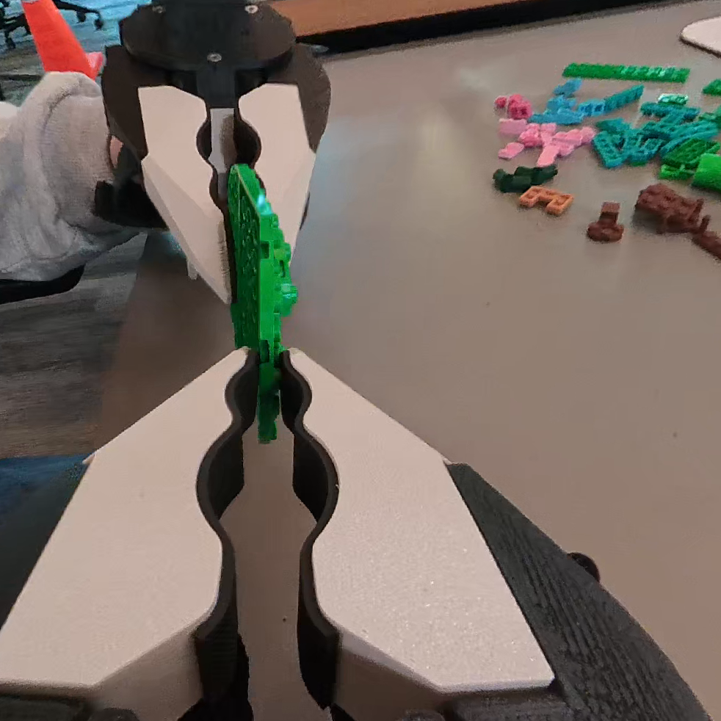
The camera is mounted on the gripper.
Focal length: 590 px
From the camera, the spot at pixel (618,131) is more distant than the spot at pixel (70,164) by 0.085 m.
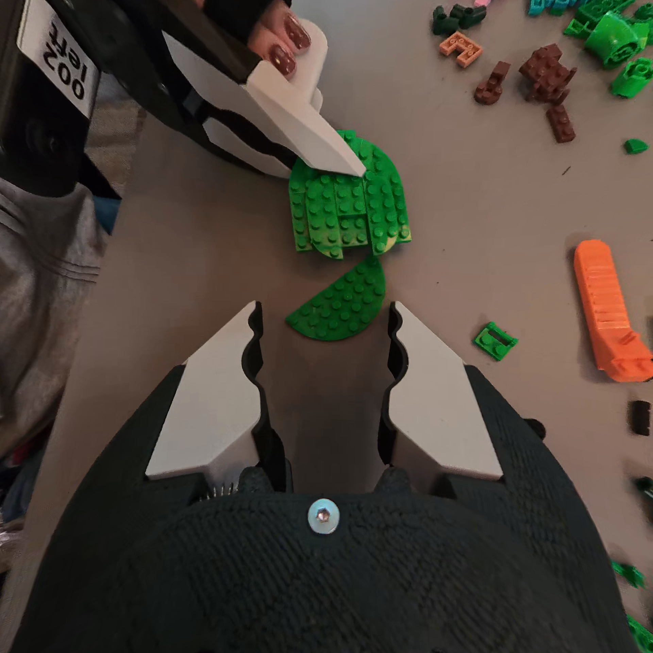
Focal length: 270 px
From the camera, the spot at pixel (185,288) is more distant than the spot at pixel (583,464) by 0.044 m.
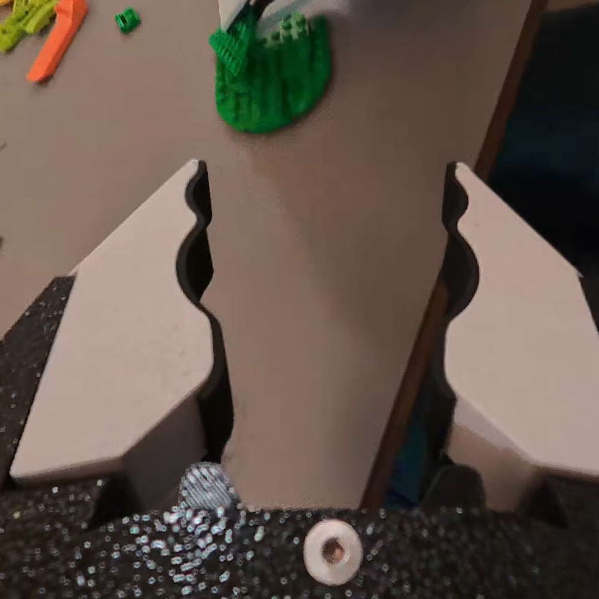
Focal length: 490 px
From the camera, the spot at pixel (116,53) is more distant than the spot at pixel (510,48) by 0.104 m.
